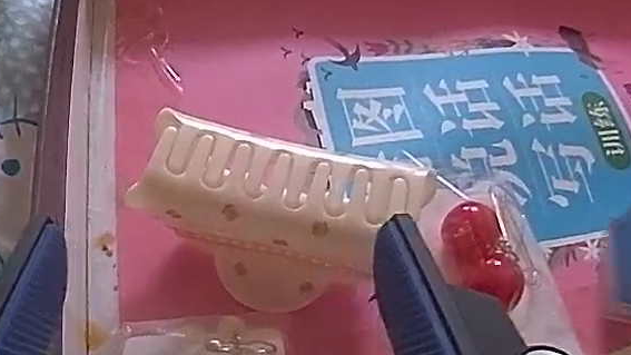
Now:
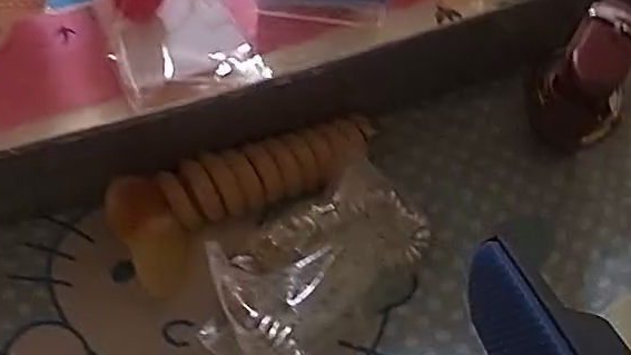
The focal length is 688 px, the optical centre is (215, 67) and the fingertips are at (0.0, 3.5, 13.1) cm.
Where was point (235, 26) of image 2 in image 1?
[573, 329]
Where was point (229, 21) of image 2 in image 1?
[568, 323]
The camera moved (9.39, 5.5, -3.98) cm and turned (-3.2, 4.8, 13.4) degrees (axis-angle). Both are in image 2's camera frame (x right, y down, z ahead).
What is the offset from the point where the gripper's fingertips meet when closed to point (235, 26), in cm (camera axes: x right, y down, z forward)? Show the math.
Match in image 1: (573, 329)
Lens distortion: too large to triangulate
Depth by eye ≈ 21.5 cm
Right of the camera = (x - centre x) × depth / focal length = (235 - 215) × 21.5 / 688 = 0.6 cm
Down from the camera = (y - centre y) × depth / focal length = (26 - 67) × 21.5 / 688 = -1.3 cm
From the fingertips = (right, down, depth) - fingertips = (0.6, -1.3, 21.5) - (0.0, 3.5, 13.1) = (0.6, -4.8, 8.4) cm
Between the fingers? no
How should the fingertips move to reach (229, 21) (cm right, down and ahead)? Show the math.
Match in image 1: (568, 323)
Lens distortion: too large to triangulate
Depth by eye ≈ 21.5 cm
Right of the camera = (x - centre x) × depth / focal length = (229 - 215) × 21.5 / 688 = 0.4 cm
Down from the camera = (y - centre y) × depth / focal length = (21 - 67) × 21.5 / 688 = -1.4 cm
From the fingertips = (right, down, depth) - fingertips = (0.4, -1.4, 21.5) - (0.0, 3.5, 13.1) = (0.4, -4.9, 8.4) cm
Between the fingers? no
